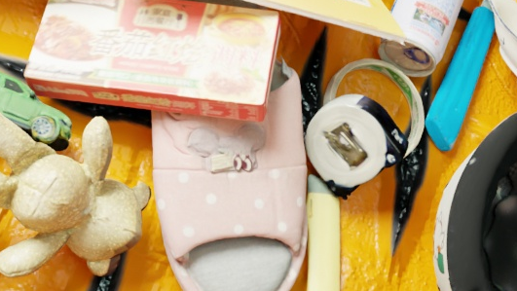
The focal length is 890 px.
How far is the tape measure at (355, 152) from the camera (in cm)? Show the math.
Edges: (313, 168), (389, 113)
Real size ~ 6.8 cm
Size in pixels = sqrt((389 - 313)**2 + (168 - 113)**2) = 94 px
Depth = focal length * real size / size in pixels = 890 * 6.8 / 94 = 64.4 cm
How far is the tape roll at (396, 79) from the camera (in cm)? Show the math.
Edges: (331, 78), (422, 135)
Real size ~ 8.5 cm
Size in pixels = sqrt((422 - 331)**2 + (135 - 78)**2) = 107 px
Depth = focal length * real size / size in pixels = 890 * 8.5 / 107 = 70.7 cm
